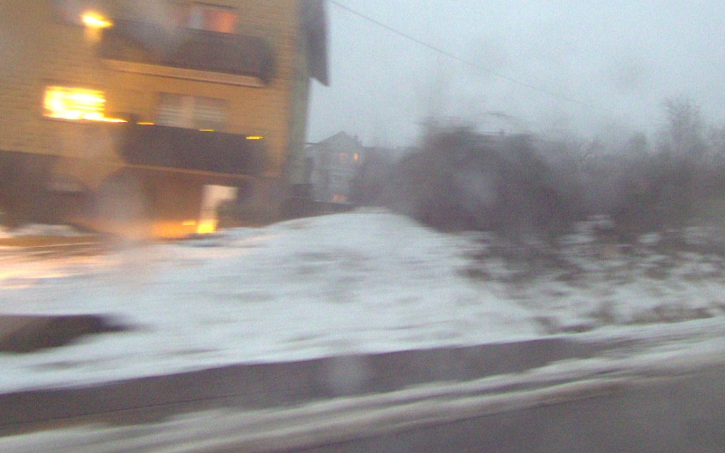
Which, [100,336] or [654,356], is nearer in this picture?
[100,336]

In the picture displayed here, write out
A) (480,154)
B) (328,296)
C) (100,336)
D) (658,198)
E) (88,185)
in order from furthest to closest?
(88,185) → (658,198) → (480,154) → (328,296) → (100,336)

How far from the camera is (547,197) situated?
10.7 m

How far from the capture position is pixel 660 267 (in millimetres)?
10764

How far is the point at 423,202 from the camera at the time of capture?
11.1 m

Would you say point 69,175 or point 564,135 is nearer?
point 564,135

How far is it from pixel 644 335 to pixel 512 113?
428cm

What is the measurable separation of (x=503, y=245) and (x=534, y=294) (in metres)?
0.92

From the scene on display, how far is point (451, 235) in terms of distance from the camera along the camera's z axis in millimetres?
9606

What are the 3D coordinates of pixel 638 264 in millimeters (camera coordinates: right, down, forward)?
(4945, 648, 10699)

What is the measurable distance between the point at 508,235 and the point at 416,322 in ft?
9.12

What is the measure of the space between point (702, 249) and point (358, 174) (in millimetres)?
14558

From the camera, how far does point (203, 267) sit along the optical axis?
7.63 meters

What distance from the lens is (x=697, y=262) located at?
11694 mm

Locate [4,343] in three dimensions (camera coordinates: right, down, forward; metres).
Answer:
(-3.32, 1.05, 6.05)

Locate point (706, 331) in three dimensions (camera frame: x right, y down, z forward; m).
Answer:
(4.77, 1.39, 8.20)

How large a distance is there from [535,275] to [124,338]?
19.4 feet

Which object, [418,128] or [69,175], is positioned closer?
[418,128]

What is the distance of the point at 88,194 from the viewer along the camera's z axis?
63.7 feet

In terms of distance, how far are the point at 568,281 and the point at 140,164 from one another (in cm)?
1430

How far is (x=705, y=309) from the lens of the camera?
10.3m

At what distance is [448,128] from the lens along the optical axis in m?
10.5

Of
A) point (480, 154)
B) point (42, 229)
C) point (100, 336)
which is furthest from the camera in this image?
point (42, 229)
